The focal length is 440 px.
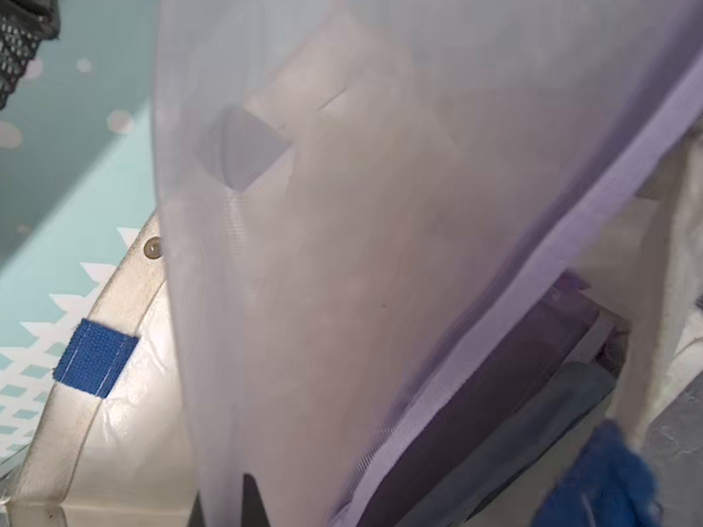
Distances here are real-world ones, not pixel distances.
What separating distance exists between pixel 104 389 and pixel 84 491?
0.180ft

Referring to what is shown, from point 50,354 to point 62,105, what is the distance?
340 mm

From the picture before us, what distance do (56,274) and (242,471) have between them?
15.84 inches

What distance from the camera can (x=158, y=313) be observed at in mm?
248

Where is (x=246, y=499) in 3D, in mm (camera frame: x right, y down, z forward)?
(-20, 42, 83)

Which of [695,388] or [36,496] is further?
[695,388]

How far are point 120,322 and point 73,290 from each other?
232 millimetres

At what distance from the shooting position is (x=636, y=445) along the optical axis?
109 mm

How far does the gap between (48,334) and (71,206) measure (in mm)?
201

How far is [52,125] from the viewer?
0.279m

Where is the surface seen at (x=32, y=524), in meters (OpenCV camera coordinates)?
(-0.163, 0.127, 0.195)

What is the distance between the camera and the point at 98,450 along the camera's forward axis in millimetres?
236

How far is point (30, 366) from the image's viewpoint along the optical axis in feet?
1.583

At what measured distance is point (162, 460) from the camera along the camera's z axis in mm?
268

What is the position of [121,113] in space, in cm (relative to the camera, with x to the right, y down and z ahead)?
(-16.9, -10.5, 29.5)

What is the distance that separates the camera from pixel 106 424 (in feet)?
0.784

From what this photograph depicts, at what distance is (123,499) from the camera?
245 mm

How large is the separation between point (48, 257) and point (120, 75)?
0.196 m

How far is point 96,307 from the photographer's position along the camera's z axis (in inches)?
9.01
